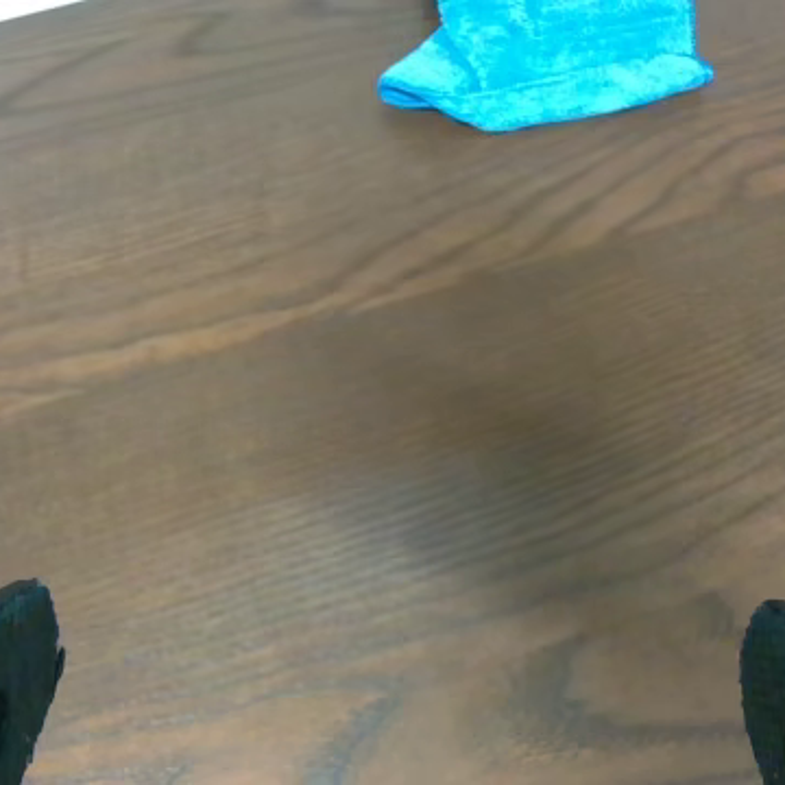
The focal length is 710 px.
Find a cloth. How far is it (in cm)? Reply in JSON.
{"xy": [526, 62], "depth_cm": 41.9}
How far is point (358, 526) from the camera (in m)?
0.307
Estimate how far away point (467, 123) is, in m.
0.425
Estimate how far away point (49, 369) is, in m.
0.361
